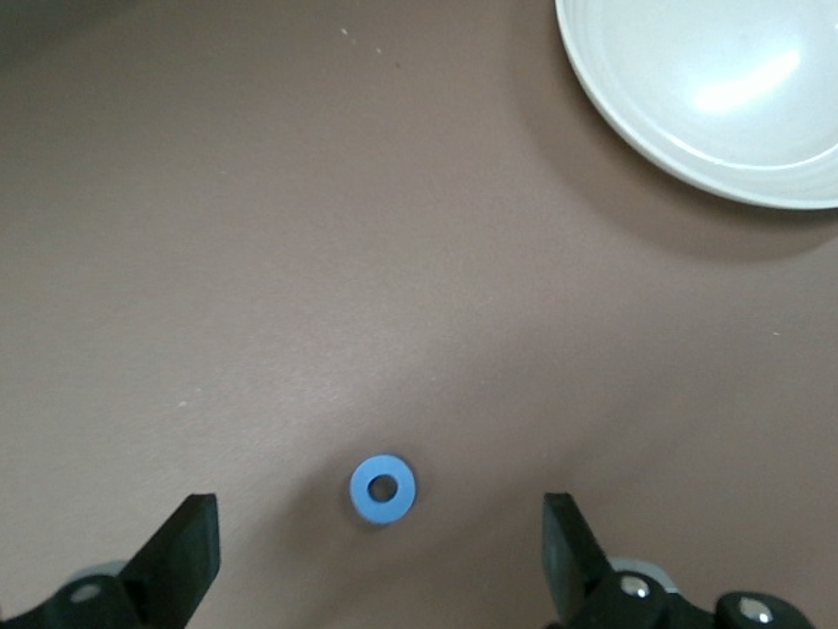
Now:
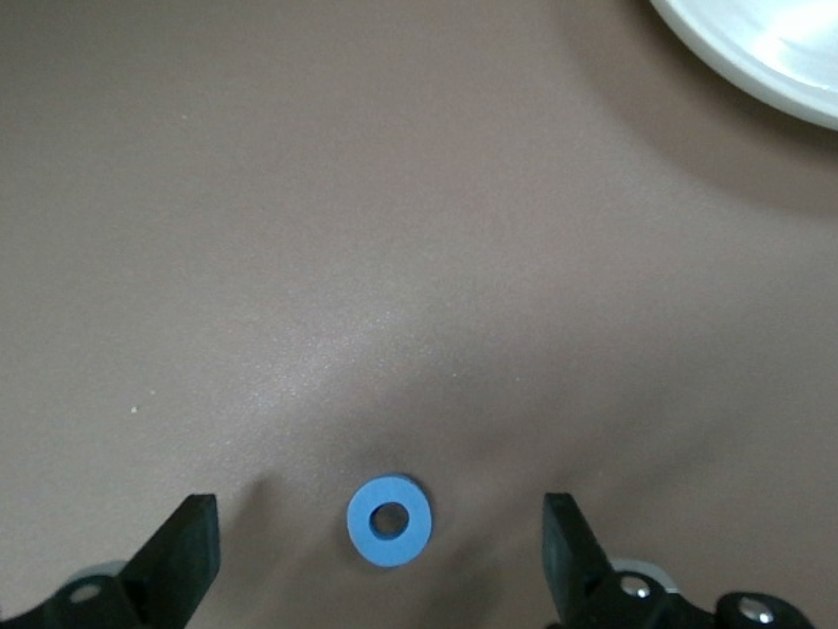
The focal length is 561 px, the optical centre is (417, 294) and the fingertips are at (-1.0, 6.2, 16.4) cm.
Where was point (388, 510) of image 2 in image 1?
[382, 481]
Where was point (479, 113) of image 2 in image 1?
[455, 174]
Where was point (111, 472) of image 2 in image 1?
[164, 452]
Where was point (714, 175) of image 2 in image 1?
[635, 226]
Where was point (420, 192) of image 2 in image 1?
[408, 235]
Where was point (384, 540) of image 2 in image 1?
[379, 503]
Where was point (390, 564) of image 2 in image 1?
[383, 522]
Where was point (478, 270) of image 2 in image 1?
[452, 297]
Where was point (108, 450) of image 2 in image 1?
[162, 435]
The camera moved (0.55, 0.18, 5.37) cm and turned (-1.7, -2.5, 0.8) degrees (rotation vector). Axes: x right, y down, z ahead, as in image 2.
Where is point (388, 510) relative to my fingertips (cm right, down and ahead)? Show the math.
In image 1: (382, 481)
Lens distortion: small
Corrected for the turn = (382, 481) rotated by (1.7, 2.5, -0.8) degrees = (409, 463)
Shift in y = 463 - 510 = -47 px
Pixels from centre = 463 - 294 = 169 px
Depth = (focal length * move down - pixels from centre * move ahead) / shift = (561 * 0.18 - 169 * 5.37) / (-47) = (100.98 - 907.53) / (-47) = -806.55 / (-47) = 17.2 cm
Right of the camera = (x - centre x) * depth / focal length = (388 - 417) * 17.2 / 561 = -0.9 cm
Down from the camera = (y - centre y) * depth / focal length = (510 - 294) * 17.2 / 561 = 6.6 cm
From the fingertips = (right, down, depth) - fingertips = (-0.9, 6.6, 17.2) - (-1.0, 6.2, 16.4) = (0.1, 0.4, 0.8) cm
Between the fingers? maybe
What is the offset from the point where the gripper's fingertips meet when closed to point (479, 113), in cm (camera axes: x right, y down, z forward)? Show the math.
In image 1: (455, 174)
Lens distortion: small
Corrected for the turn = (455, 174) rotated by (1.7, 2.5, -0.8) degrees = (478, 155)
Shift in y = 155 - 113 = 42 px
Pixels from centre = 155 - 294 = -139 px
Depth = (focal length * move down - pixels from centre * move ahead) / shift = (561 * 0.18 - (-139) * 5.37) / 42 = (100.98 - (-746.43)) / 42 = 847.41 / 42 = 20.2 cm
Right of the camera = (x - centre x) * depth / focal length = (479 - 417) * 20.2 / 561 = 2.2 cm
Down from the camera = (y - centre y) * depth / focal length = (113 - 294) * 20.2 / 561 = -6.5 cm
From the fingertips = (right, down, depth) - fingertips = (2.2, -6.5, 20.2) - (-1.0, 6.2, 16.4) = (3.2, -12.7, 3.8) cm
Between the fingers? no
